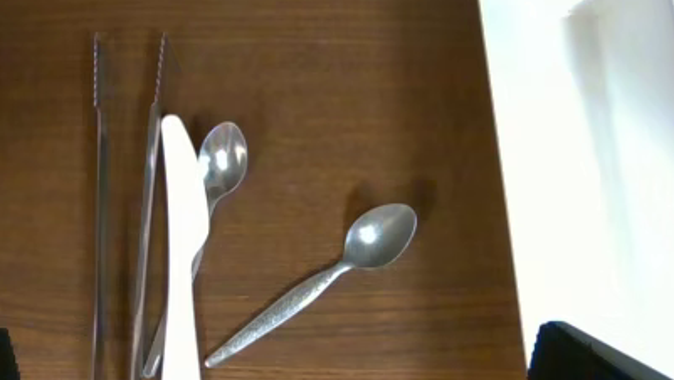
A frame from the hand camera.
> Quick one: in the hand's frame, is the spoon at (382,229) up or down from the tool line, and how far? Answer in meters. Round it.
The up/down offset of the spoon at (382,229) from the tool axis, in gripper coordinates, is 0.08 m down.
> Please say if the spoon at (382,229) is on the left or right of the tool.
Relative to the end effector, the spoon at (382,229) falls on the right.
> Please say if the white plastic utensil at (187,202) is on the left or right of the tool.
Relative to the end effector, the white plastic utensil at (187,202) falls on the left.
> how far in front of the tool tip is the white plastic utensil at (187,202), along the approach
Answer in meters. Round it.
Only counting the approach direction, the white plastic utensil at (187,202) is forward of the fingertip plane by 0.19 m.
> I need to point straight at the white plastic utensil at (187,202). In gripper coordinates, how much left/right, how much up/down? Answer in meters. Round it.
The in-plane displacement from the gripper axis to the white plastic utensil at (187,202) amounts to 0.05 m left and 0.08 m down.
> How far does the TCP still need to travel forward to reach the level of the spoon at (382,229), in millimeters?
Counting only the direction the gripper points, the spoon at (382,229) is ahead of the jaw tips by 164 mm.
